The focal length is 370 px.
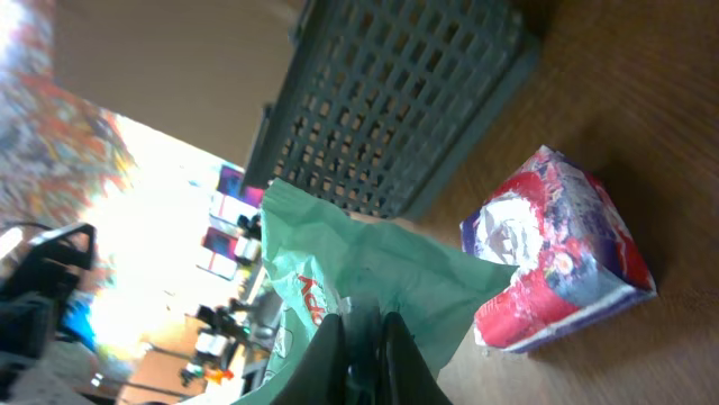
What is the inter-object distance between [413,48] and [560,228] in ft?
0.88

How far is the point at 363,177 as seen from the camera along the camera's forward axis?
20.92 inches

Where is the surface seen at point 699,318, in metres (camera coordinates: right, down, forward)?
(0.197, 0.067, 0.208)

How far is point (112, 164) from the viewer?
2.70m

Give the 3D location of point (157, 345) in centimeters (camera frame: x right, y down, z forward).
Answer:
(-208.3, 151.2, 379.7)

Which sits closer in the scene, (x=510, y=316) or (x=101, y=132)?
(x=510, y=316)

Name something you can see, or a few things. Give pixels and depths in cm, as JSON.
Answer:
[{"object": "green packet", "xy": [371, 270], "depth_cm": 13.4}]

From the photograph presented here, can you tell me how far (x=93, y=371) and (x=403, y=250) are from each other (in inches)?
188.47

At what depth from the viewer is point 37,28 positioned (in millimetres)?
2201

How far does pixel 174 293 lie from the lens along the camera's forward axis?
338.7cm

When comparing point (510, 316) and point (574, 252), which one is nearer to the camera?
point (574, 252)

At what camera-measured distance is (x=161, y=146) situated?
261.9 cm

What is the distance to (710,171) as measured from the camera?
0.23 m

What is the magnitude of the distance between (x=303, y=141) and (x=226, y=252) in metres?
2.80

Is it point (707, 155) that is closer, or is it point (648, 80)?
point (707, 155)

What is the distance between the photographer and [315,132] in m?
0.48

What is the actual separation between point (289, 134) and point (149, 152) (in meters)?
2.61

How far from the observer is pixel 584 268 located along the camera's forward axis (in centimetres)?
22.5
